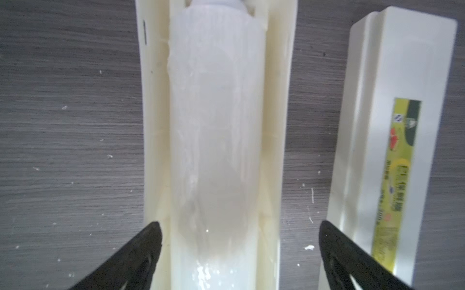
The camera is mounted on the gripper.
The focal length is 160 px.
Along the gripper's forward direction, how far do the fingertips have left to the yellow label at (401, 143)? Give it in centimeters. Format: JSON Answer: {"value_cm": 6.1}
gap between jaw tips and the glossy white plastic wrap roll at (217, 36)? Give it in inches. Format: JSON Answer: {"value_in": 4.1}
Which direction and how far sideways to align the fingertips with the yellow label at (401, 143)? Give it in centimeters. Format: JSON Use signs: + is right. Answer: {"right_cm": 14.3}
